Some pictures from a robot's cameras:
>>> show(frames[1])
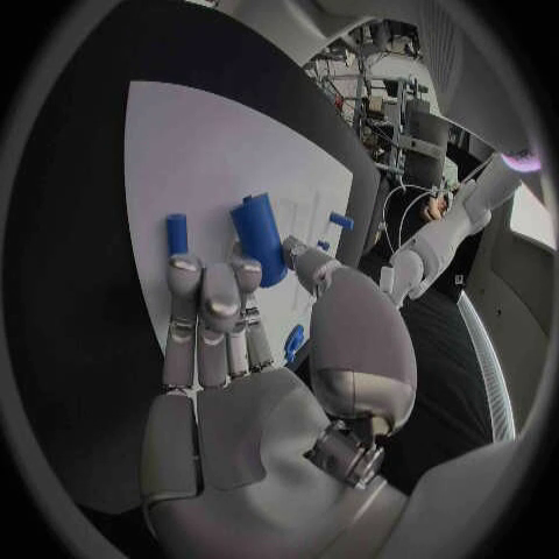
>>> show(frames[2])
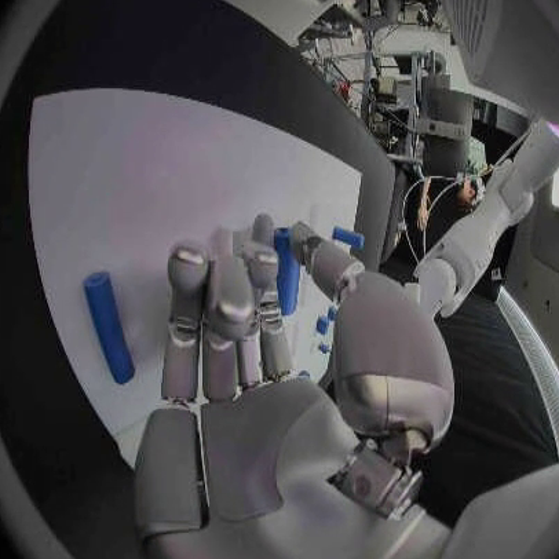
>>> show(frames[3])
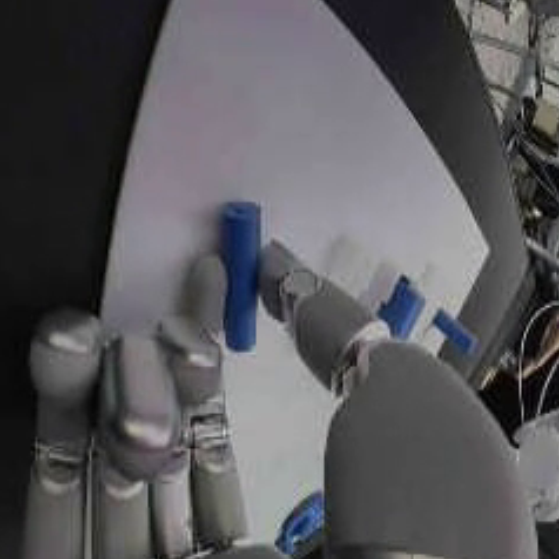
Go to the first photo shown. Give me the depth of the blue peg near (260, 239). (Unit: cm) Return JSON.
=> {"answer_cm": 12.5}
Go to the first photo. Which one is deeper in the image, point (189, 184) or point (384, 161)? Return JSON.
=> {"answer": "point (384, 161)"}
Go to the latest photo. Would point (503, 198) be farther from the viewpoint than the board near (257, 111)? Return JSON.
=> {"answer": true}
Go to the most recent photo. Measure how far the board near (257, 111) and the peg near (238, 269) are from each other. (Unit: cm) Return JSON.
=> {"answer_cm": 4.8}
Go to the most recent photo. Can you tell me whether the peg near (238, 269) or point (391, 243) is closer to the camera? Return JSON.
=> {"answer": "peg near (238, 269)"}
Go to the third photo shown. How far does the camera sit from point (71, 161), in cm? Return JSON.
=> {"answer_cm": 8.4}
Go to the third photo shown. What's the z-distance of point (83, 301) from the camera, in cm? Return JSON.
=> {"answer_cm": 10.1}
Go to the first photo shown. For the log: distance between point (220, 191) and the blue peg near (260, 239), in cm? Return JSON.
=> {"answer_cm": 4.7}
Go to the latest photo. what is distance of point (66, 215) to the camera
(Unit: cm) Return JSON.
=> {"answer_cm": 8.9}
